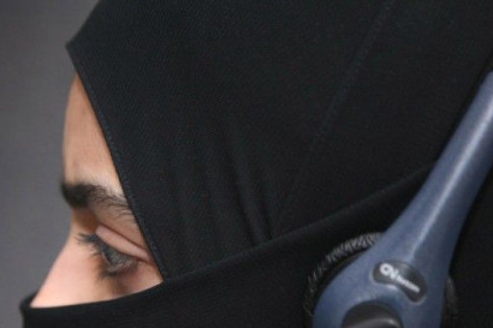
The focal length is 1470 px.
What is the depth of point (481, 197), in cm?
39.3
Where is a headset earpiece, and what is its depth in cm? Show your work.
Location: (348, 258)
Opposite edges: (316, 266), (456, 326)
Size in the image = sqrt((456 - 316)^2 + (326 - 266)^2) = 152 px
Real size: about 4.1 cm
Depth = focal length * real size / size in the image = 1470 * 4.1 / 152 = 39.7 cm
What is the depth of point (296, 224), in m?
0.411
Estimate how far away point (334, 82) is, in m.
0.403
